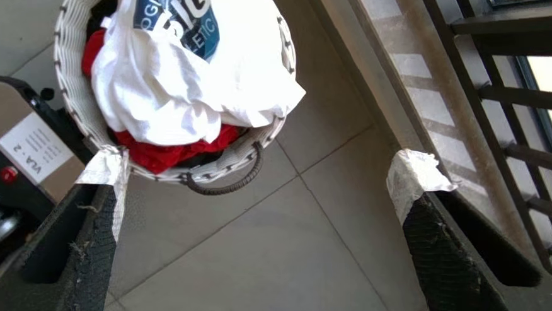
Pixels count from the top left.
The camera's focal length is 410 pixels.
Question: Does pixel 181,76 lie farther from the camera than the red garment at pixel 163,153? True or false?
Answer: false

